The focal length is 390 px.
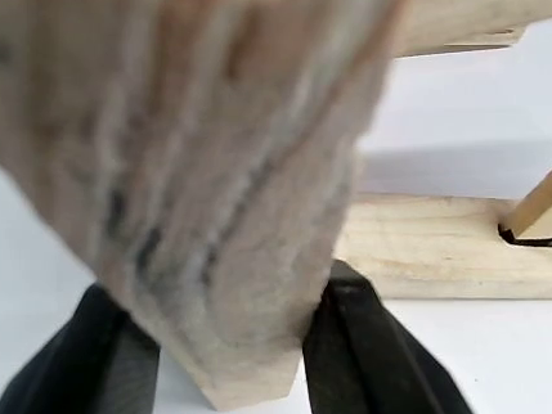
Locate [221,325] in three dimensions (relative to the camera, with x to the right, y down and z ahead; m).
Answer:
(-0.010, 0.022, 0.070)

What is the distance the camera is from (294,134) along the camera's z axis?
0.150ft

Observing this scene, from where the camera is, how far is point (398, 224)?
6.81 inches

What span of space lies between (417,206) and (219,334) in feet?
0.43

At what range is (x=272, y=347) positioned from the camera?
0.08 meters

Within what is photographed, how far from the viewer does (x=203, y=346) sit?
0.244 ft

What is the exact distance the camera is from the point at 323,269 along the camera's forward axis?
6.5 centimetres

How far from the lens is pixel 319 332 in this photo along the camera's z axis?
0.240 ft

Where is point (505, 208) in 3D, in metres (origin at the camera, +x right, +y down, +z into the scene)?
(0.101, 0.001, 0.181)

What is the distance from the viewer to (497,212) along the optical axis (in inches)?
7.09

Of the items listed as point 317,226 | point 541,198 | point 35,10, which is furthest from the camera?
point 541,198

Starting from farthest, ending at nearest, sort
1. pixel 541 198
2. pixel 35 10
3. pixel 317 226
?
pixel 541 198, pixel 317 226, pixel 35 10

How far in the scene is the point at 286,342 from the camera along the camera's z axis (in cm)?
8.2

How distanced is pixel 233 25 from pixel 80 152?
0.85 inches

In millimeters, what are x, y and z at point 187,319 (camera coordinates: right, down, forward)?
(-15, 20, 66)

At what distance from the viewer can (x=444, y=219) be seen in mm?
176

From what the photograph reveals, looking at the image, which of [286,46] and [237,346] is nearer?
[286,46]

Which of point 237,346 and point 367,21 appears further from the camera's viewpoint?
point 237,346

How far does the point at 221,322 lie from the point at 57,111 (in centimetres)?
4.5

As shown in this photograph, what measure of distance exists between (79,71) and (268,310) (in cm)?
4.9

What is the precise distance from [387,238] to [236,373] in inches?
3.89

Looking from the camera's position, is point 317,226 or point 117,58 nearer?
point 117,58

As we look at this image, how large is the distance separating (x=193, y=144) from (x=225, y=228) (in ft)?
0.05
